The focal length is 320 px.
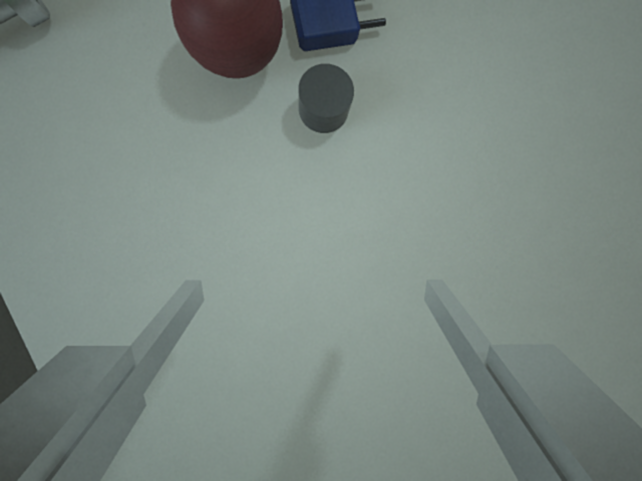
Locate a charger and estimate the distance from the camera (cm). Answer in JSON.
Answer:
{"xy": [328, 23], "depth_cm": 18.9}

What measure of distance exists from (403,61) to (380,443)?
0.769 feet

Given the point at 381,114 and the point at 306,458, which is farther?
the point at 381,114

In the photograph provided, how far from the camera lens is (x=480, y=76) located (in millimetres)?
208

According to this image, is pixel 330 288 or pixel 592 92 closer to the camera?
pixel 330 288

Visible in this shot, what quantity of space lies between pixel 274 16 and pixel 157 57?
8.4cm

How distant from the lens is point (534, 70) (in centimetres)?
21.1

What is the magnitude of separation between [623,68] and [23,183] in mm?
387

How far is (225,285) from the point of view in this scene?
0.608 ft

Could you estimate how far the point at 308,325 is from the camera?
0.612 ft

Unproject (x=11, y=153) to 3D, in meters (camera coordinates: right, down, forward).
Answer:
(-0.179, -0.050, 0.184)

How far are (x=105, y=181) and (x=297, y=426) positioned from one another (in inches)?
7.07

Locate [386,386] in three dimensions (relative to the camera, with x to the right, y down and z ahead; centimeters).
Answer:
(3.8, 8.5, 18.6)

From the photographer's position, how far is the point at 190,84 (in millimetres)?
195

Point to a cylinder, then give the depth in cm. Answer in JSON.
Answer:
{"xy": [325, 97], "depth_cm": 17.7}

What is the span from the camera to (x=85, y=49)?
19.2 cm

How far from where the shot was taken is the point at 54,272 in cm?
18.0

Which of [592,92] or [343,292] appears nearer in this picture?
[343,292]

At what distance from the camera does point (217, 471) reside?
0.176 m

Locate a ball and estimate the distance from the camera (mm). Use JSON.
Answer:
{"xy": [230, 33], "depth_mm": 151}
